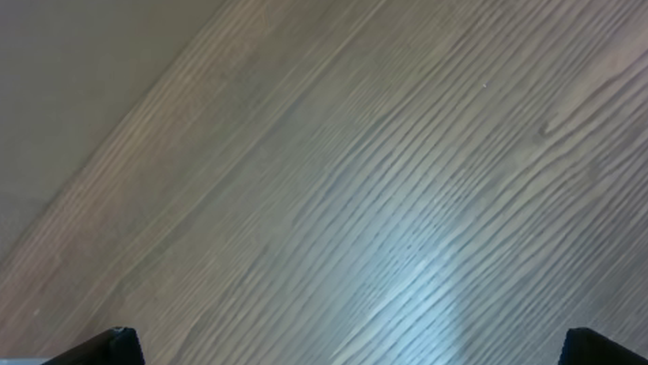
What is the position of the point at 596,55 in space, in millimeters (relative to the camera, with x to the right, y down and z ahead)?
(236, -110, 371)

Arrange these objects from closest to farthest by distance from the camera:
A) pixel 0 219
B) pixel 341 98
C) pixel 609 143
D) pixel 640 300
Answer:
pixel 640 300 < pixel 609 143 < pixel 341 98 < pixel 0 219

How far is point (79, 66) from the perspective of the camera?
474 millimetres

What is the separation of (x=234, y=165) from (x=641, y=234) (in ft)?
1.23

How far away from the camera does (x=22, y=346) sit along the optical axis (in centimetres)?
51.7

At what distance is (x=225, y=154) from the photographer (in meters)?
0.48

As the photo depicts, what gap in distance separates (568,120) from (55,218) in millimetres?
572

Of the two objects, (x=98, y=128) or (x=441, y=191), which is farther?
(x=98, y=128)

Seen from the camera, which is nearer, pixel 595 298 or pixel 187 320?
pixel 595 298

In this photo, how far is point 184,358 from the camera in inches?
17.26

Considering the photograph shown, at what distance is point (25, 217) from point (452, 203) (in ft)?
1.64

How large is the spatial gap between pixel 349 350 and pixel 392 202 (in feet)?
0.45

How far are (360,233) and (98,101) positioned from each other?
0.34 m

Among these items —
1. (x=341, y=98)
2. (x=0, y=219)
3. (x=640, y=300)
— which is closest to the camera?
(x=640, y=300)

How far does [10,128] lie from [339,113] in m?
0.34

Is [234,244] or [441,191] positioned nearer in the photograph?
[441,191]

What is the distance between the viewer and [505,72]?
395 mm

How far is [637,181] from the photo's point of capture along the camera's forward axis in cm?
33.7

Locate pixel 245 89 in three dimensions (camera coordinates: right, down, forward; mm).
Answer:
(-85, -102, 493)

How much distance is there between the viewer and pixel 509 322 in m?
0.34

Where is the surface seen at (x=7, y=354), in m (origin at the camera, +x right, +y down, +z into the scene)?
(-0.368, 0.201, 0.522)

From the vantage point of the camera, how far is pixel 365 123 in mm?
432

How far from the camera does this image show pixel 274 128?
467mm
